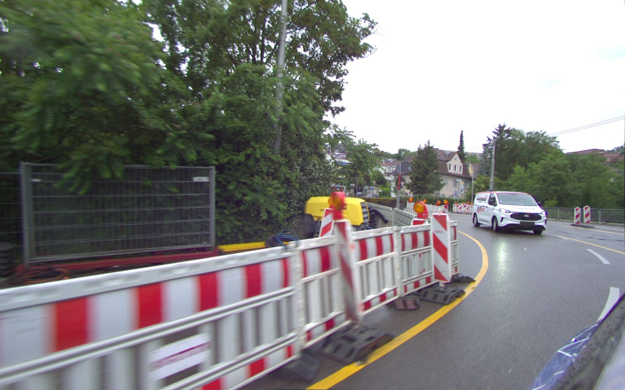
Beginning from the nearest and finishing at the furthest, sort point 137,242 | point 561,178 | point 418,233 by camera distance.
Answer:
point 418,233
point 137,242
point 561,178

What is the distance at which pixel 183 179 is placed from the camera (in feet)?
24.4

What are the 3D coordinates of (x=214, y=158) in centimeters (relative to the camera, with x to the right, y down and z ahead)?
(-245, -82, 841)

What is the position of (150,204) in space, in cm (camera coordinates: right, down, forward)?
(-385, 32, 789)

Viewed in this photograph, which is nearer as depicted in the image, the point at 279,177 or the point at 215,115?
the point at 215,115

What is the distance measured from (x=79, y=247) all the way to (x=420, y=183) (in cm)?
5721

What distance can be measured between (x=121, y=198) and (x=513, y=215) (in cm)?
1523

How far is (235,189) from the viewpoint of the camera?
8651 mm

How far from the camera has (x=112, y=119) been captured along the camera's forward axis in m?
6.55

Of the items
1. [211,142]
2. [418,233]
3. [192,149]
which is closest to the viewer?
[418,233]

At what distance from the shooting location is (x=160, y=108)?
7.07m

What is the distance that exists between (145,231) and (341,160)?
658cm

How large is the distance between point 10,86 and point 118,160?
233 centimetres

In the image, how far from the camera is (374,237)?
10821 millimetres

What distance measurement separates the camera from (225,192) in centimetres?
877

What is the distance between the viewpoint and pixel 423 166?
5910 cm

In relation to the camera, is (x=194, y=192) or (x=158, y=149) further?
(x=194, y=192)

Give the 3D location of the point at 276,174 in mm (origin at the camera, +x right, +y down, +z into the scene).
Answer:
(-950, -498, 9600)

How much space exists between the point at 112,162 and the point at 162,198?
4.19ft

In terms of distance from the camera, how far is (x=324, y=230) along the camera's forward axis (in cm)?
826

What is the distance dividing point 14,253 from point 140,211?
2543 millimetres

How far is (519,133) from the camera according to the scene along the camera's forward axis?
2928 inches

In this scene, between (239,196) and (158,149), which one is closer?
(158,149)
